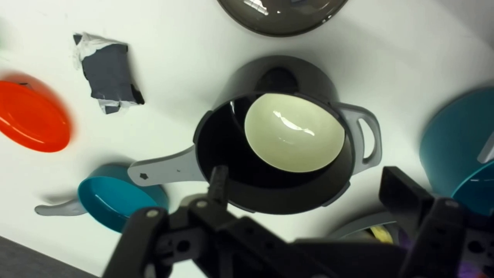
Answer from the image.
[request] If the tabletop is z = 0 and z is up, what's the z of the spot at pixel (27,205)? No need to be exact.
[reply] It's 0 centimetres up.
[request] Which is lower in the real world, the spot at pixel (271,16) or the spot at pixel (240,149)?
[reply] It's the spot at pixel (271,16).
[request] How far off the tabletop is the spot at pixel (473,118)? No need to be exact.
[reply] Its height is 4 centimetres.
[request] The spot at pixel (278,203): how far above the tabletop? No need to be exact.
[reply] Its height is 7 centimetres.
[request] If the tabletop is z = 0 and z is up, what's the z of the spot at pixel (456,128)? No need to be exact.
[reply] Its height is 4 centimetres.
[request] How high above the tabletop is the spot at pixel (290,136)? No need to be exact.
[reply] Its height is 2 centimetres.
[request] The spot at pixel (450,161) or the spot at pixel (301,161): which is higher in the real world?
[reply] The spot at pixel (450,161) is higher.
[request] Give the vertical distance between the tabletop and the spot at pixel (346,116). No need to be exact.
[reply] Its height is 7 centimetres.
